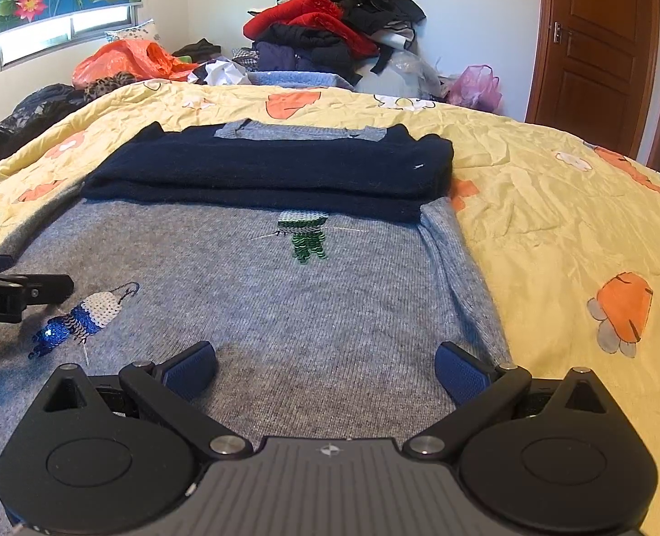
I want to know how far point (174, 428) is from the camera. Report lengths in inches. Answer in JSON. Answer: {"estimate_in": 2.4}
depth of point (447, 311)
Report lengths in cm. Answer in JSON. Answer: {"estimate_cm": 16.5}
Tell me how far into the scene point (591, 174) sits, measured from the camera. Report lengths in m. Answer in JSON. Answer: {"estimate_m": 0.341}
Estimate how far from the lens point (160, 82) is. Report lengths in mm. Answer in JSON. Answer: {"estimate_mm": 629}
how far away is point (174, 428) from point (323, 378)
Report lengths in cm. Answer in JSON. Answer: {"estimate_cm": 8.3}
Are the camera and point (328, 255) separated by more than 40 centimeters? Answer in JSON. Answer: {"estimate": false}
